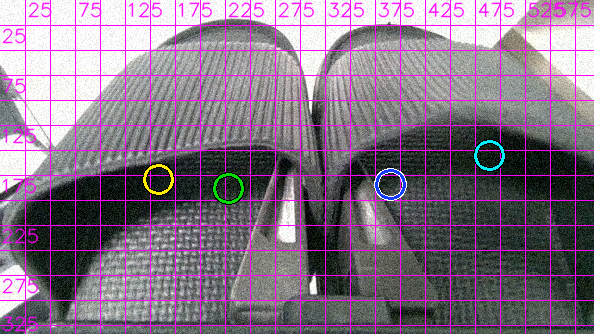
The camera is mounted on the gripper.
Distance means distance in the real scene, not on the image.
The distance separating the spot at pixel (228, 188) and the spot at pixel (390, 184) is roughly 5.5 centimetres.
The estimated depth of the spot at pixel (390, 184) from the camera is 10.5 centimetres.
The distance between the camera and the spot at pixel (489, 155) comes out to 11.7 centimetres.
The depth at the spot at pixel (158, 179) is 9.8 centimetres.
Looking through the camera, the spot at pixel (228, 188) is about 9.9 centimetres away.
